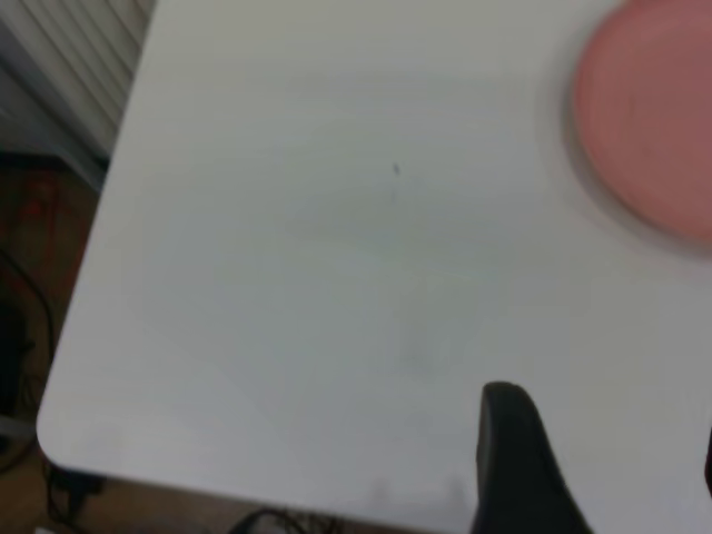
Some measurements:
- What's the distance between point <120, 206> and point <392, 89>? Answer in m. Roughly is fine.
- 0.21 metres
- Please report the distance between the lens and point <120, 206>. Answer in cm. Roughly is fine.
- 49 centimetres
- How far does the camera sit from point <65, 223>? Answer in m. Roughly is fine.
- 1.47 metres
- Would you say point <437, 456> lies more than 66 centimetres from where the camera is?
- No
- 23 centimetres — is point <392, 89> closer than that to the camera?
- No
